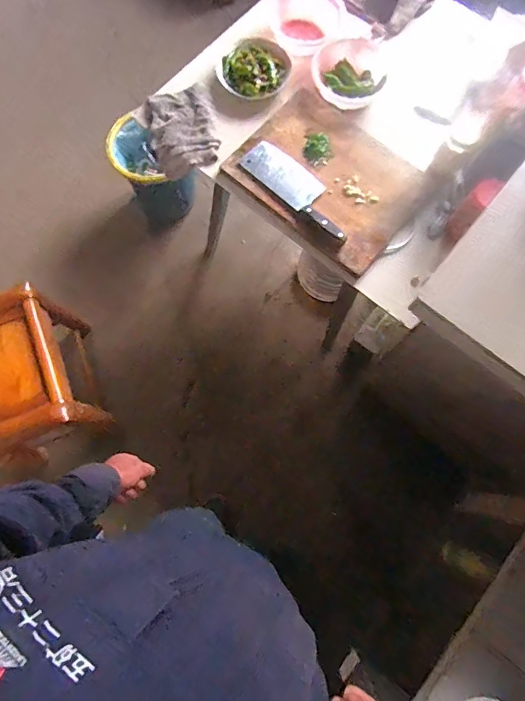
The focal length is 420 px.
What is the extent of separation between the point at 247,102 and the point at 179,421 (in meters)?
1.035

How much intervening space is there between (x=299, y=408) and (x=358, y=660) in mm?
745

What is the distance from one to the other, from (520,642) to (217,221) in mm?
1329

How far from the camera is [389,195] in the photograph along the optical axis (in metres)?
0.949

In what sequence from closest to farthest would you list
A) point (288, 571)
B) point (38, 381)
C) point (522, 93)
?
1. point (522, 93)
2. point (38, 381)
3. point (288, 571)

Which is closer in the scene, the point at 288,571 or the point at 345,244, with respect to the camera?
the point at 345,244

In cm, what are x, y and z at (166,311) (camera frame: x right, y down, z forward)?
(-37.4, -15.1, 162.8)

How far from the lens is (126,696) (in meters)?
0.193

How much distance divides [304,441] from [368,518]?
317 mm

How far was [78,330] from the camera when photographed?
1.447m

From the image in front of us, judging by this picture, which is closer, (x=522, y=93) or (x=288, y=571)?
(x=522, y=93)

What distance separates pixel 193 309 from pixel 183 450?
0.533 meters

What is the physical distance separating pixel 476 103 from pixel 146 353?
1.302m

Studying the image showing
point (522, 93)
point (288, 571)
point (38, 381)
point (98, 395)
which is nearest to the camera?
point (522, 93)

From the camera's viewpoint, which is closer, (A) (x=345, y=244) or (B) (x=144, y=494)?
(A) (x=345, y=244)

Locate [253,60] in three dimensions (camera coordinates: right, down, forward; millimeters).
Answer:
(-22, -704, 1014)

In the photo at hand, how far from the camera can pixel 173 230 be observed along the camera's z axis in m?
1.649

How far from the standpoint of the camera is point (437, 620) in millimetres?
1077

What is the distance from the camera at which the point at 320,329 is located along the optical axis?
1517mm

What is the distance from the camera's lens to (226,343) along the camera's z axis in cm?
157.8

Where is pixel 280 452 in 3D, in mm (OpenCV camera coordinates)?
(62, 357, 1457)

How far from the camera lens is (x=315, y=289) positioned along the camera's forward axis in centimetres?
153.8

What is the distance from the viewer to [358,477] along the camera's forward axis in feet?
4.432
